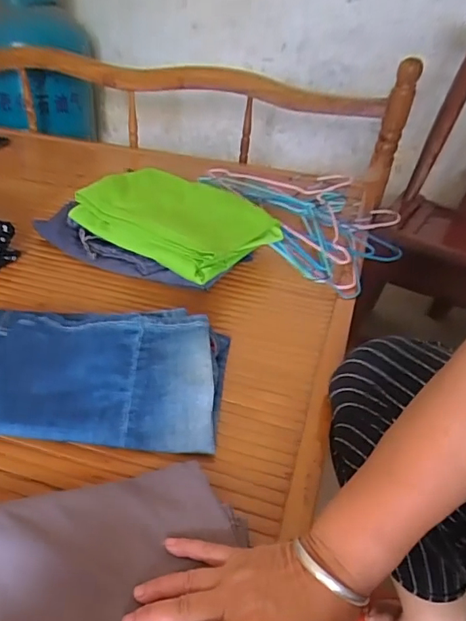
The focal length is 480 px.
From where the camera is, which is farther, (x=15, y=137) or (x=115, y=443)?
(x=15, y=137)

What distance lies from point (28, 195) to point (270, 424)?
0.733 metres

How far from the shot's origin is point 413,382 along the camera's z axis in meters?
0.458

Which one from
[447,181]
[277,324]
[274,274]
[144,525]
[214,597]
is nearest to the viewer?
[214,597]

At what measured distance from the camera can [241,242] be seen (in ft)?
2.487

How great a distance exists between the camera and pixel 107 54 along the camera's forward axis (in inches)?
74.76

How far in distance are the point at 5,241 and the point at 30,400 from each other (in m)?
0.362

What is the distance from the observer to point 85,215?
76.5cm

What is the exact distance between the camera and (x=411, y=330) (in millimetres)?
1357

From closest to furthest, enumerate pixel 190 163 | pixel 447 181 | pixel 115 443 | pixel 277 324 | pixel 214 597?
pixel 214 597
pixel 115 443
pixel 277 324
pixel 190 163
pixel 447 181

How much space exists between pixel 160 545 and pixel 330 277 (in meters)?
0.528

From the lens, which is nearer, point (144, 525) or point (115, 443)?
point (144, 525)

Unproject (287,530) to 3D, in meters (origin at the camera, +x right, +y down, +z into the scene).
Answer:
(0.047, 0.194, 0.392)

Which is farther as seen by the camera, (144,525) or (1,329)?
(1,329)

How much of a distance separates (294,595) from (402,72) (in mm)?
1069

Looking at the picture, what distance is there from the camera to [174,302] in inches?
27.56

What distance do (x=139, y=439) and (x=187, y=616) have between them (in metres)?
0.190

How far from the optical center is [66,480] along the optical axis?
41.5cm

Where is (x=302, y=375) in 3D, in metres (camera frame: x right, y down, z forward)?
(0.080, 0.085, 0.583)

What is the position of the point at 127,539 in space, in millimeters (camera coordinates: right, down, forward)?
(-84, 181, 342)

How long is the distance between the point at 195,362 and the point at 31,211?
58.0 cm

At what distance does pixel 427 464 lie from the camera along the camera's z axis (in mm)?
302

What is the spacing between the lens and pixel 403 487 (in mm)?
299
